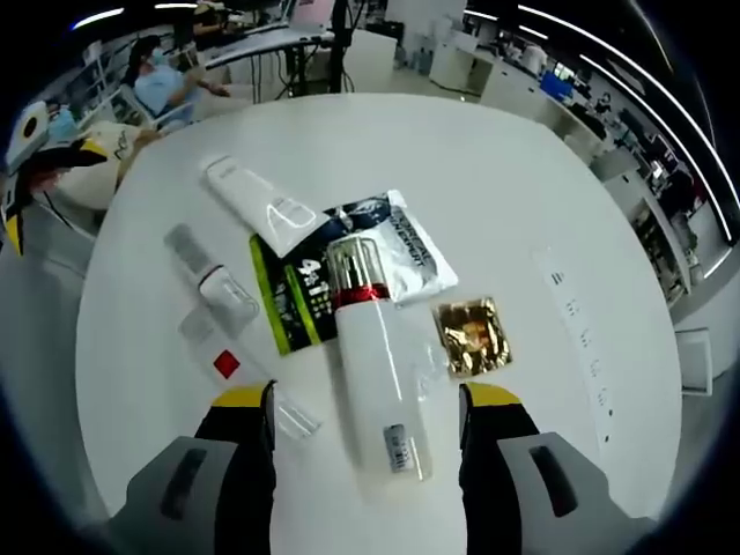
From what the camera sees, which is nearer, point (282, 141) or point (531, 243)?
point (531, 243)

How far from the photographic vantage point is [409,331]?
185 mm

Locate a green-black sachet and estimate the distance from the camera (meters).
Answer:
(289, 297), 0.188 meters

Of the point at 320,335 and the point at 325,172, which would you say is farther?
the point at 325,172

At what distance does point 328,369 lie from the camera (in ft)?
0.549

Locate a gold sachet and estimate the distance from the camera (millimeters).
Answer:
(472, 337), 188 millimeters

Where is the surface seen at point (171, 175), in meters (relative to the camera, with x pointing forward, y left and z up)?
(0.254, 0.289, 0.155)

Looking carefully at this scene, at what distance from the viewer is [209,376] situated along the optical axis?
0.152 meters

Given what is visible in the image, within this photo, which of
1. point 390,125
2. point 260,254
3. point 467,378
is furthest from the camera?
point 390,125

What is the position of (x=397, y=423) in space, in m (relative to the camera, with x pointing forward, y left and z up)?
(0.120, -0.018, -0.082)

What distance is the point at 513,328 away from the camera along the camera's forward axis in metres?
0.196

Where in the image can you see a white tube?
(256, 201)

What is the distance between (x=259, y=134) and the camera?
11.99 inches

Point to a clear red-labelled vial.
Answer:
(248, 380)

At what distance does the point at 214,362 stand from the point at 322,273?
0.110m

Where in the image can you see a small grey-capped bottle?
(212, 275)

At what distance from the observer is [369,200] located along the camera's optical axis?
243 millimetres

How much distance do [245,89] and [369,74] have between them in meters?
0.952

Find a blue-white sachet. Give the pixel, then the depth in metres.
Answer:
(405, 261), 0.211 metres

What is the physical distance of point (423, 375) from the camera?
171 millimetres

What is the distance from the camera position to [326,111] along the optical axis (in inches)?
13.89

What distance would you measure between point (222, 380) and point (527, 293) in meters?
0.280

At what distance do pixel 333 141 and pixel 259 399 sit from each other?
32.4cm
